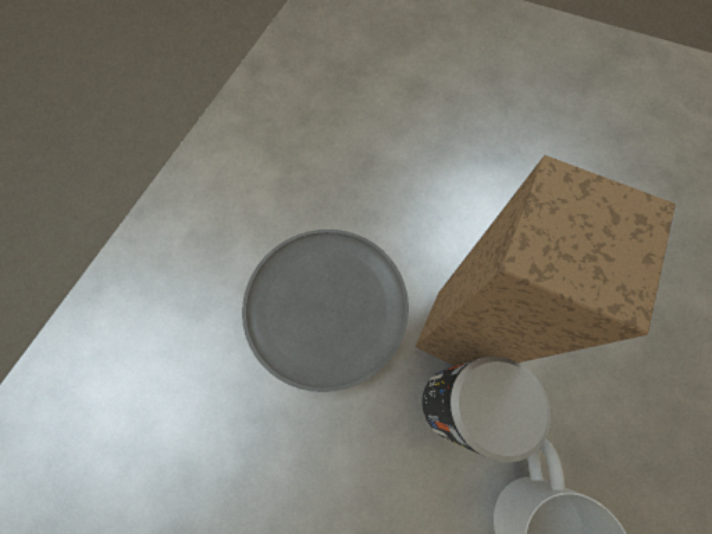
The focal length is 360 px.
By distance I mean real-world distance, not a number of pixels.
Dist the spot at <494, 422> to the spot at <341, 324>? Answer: Roughly 18 centimetres.
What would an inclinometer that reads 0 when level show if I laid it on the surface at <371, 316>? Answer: Roughly 0 deg.
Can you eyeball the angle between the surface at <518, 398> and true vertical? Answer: Roughly 90 deg.
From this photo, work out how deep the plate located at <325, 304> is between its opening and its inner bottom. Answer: Roughly 1 centimetre.
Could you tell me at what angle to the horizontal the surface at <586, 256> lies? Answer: Roughly 0 deg.
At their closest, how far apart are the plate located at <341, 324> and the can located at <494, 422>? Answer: Roughly 4 centimetres.
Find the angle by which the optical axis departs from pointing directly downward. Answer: Roughly 20 deg.
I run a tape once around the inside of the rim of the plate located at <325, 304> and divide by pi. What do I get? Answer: Roughly 16 centimetres.
